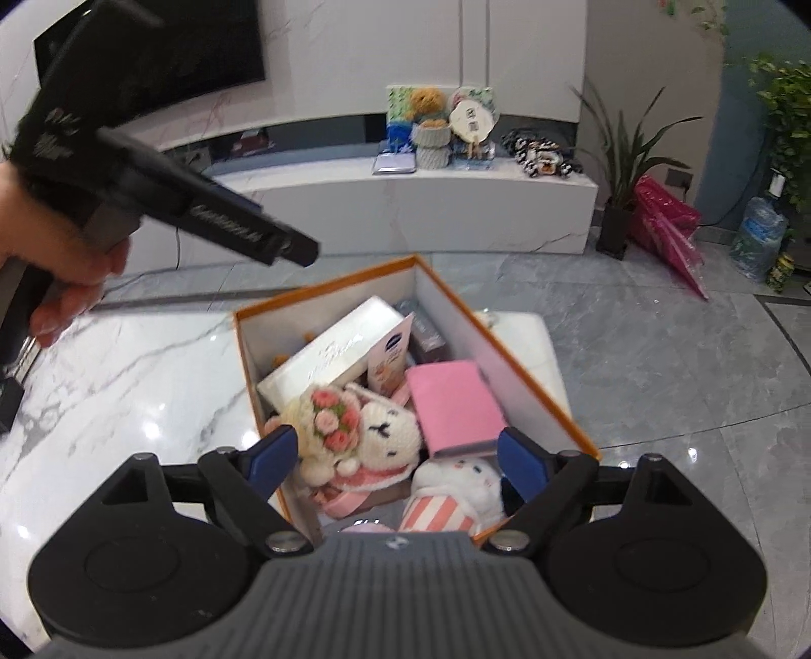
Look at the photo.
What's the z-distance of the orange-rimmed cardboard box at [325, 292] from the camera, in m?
0.396 metres or so.
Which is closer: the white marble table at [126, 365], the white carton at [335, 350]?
the white carton
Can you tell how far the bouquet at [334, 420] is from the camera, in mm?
It's 269 millimetres away.
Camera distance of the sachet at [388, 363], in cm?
Somewhere near 36.3 centimetres.
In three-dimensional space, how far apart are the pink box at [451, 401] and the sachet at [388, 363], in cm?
Somewhere around 7.4 centimetres.
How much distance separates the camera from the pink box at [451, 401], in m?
0.326 metres from the camera.
